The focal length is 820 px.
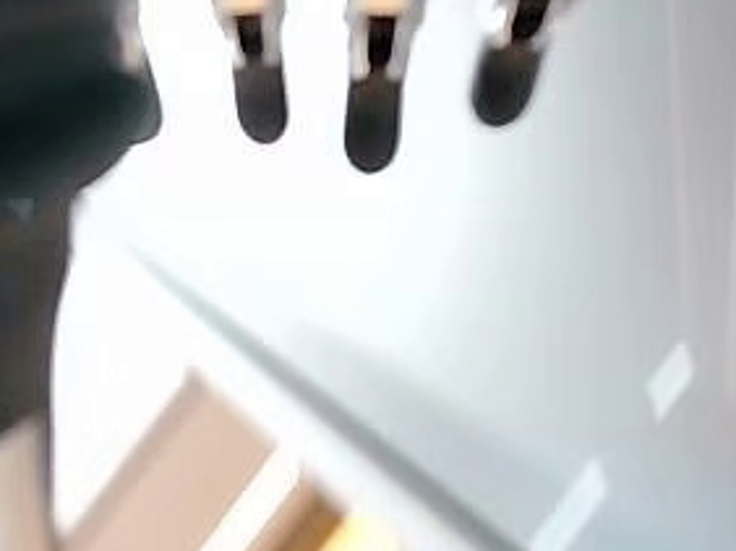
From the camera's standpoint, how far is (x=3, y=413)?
6.9cm

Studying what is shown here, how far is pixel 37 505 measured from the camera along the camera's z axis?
7.7 centimetres

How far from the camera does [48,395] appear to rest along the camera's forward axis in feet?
0.247

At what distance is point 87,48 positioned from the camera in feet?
0.206

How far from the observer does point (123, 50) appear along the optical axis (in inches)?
2.62

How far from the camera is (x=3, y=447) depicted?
0.231ft
